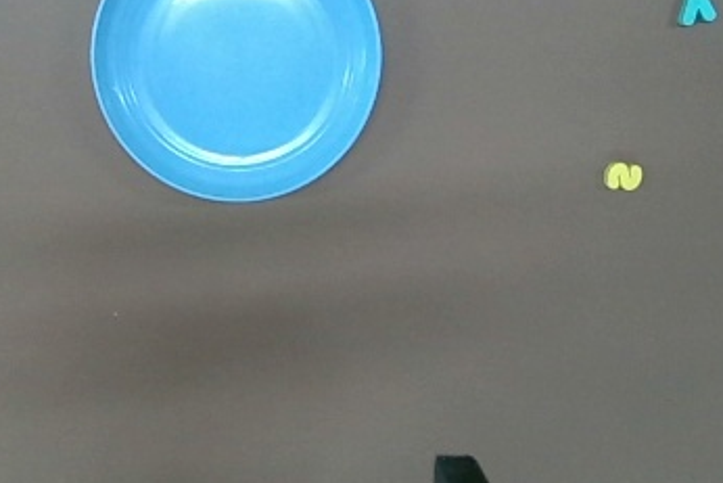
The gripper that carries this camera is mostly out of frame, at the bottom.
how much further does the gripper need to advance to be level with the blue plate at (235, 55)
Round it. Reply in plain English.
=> Along where the gripper points, the separation between its tips and the blue plate at (235, 55) is 41 cm.
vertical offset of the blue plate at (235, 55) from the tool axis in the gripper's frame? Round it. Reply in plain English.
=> The TCP, moving up or down in the gripper frame to center on the blue plate at (235, 55), needs to go 11 cm up.
